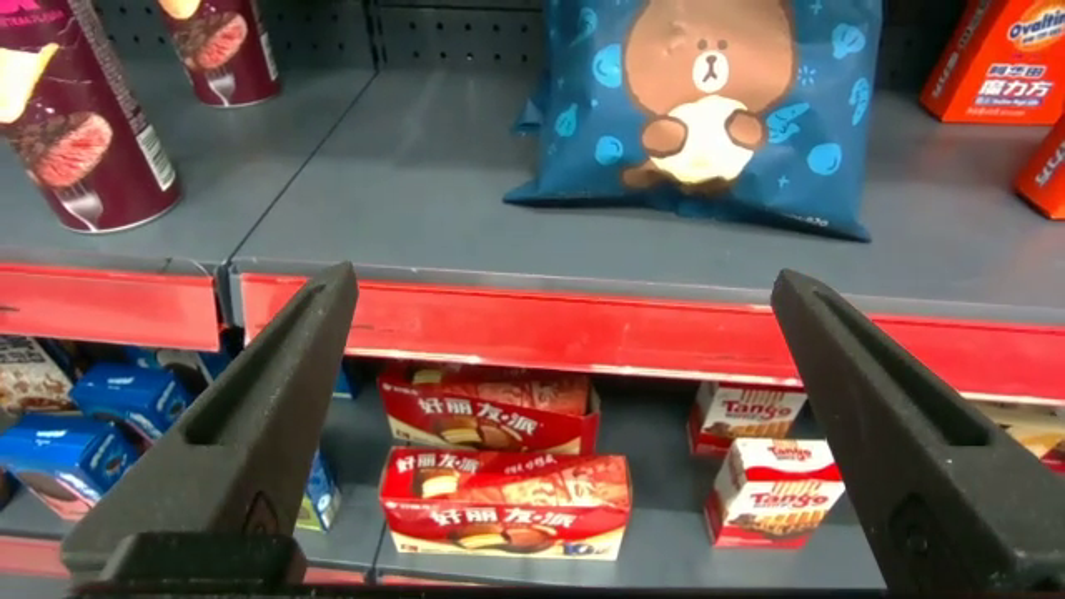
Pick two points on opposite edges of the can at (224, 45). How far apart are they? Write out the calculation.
True span ≈ 6.7 cm
Edge pixels: (181, 61), (264, 32)
Span in the image = √((264 - 181)² + (61 - 32)²) = 88 px
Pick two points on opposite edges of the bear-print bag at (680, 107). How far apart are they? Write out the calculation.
True span ≈ 17.4 cm
Edge pixels: (539, 99), (868, 119)
Span in the image = √((868 - 539)² + (119 - 99)²) = 330 px
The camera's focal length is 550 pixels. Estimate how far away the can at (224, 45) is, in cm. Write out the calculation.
Distance = focal length · true span / span in the image = 550 · 6.7 / 88 = 41.9 cm
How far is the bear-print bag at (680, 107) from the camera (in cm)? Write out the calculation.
Distance = focal length · true span / span in the image = 550 · 17.4 / 330 = 29.0 cm
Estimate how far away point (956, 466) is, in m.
0.072
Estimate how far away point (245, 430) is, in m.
0.078
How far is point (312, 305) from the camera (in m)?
0.106
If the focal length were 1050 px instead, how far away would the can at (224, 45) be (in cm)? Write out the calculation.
Distance = focal length · true span / span in the image = 1050 · 6.7 / 88 = 79.9 cm
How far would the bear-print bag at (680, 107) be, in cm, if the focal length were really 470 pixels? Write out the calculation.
Distance = focal length · true span / span in the image = 470 · 17.4 / 330 = 24.8 cm
